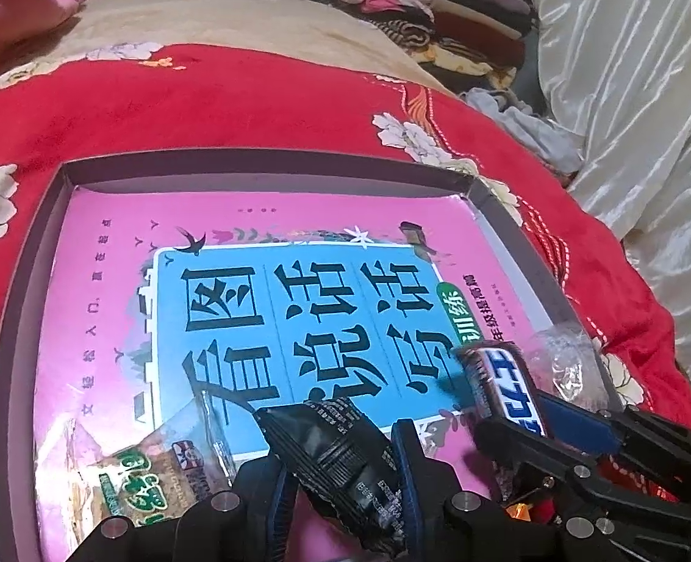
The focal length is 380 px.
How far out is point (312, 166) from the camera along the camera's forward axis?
24.5cm

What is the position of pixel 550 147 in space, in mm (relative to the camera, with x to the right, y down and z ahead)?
(756, -524, 1204)

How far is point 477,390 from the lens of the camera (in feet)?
0.50

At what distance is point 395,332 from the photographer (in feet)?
0.64

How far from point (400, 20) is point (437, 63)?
0.802 ft

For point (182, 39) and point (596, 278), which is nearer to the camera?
point (596, 278)

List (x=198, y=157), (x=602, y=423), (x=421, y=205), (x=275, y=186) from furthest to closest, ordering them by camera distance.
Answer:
(x=421, y=205) → (x=275, y=186) → (x=198, y=157) → (x=602, y=423)

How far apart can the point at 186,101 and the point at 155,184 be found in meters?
0.16

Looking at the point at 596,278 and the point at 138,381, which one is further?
the point at 596,278

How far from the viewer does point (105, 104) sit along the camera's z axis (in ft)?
0.91

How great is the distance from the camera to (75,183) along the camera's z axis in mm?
180

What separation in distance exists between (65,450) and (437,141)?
455 mm

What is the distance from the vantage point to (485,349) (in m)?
0.16

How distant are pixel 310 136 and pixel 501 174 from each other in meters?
0.22

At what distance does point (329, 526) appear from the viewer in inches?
4.76

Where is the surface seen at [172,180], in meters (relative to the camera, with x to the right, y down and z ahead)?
(-0.106, -0.065, 0.210)

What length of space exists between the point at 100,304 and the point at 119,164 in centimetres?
9.1

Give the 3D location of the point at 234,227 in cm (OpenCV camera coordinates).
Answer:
(-6.4, -3.2, 21.1)

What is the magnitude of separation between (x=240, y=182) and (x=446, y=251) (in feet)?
0.47

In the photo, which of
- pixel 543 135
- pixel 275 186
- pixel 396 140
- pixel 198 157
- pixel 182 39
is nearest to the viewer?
pixel 198 157

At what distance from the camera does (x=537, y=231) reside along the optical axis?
319mm

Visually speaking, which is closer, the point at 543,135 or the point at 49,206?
the point at 49,206

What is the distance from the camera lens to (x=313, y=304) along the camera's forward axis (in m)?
0.19
